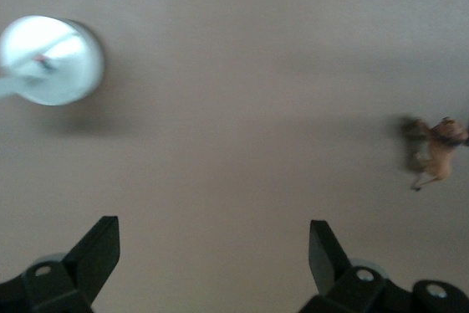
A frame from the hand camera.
To be level with the lion at (x=438, y=153), the gripper must still advance 0.28 metres.
To line up with the lion at (x=438, y=153), the gripper must shift right.
